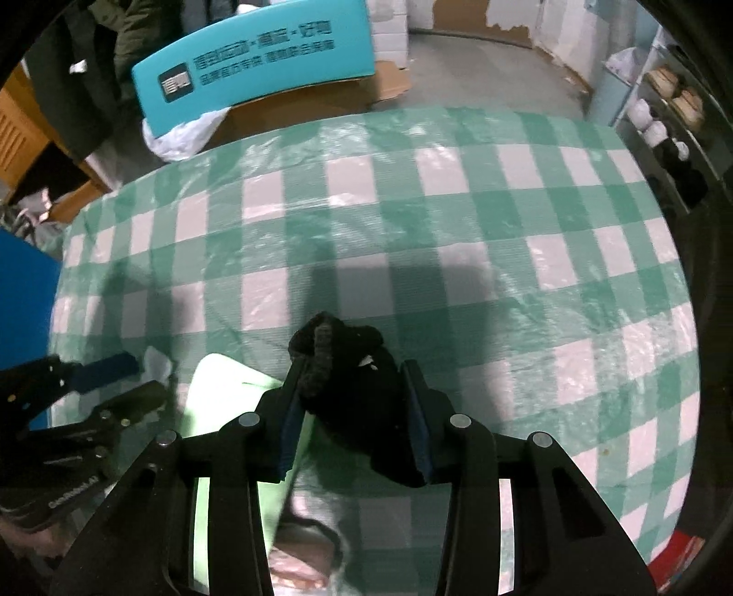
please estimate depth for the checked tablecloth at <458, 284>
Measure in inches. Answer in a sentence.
I'd estimate 5.9 in.
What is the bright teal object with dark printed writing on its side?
A box
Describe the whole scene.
A black gripper holds a bundle of dark, soft material above a table with a checked cover, and part of another gripper shows at the left. A pale green flat item lies on the table beneath the jaws. Behind the table are a printed box, hanging dark clothes, a concrete floor and a rack of shoes.
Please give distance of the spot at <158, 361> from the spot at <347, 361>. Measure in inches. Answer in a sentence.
I'd say 5.4 in.
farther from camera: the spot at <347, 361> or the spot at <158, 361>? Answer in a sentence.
I think the spot at <158, 361>.
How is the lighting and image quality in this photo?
The lighting is fairly dim with soft shadows and some glare on the table, and the picture is slightly soft and grainy.
